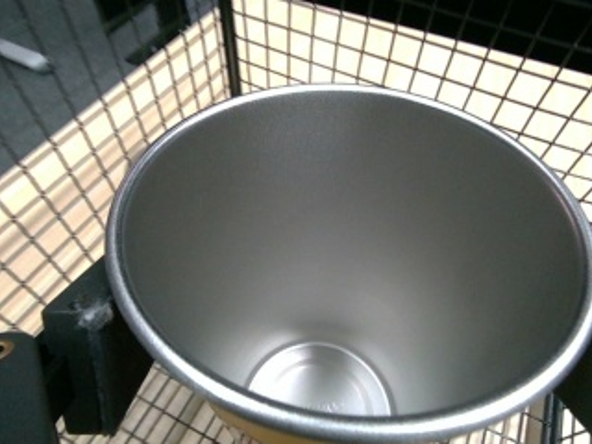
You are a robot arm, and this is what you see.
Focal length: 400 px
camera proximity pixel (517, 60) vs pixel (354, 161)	Pixel (354, 161).
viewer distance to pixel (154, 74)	13.0 inches.
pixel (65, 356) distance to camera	2.6 inches.
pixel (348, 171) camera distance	4.9 inches.
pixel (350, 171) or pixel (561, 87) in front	Pixel (350, 171).
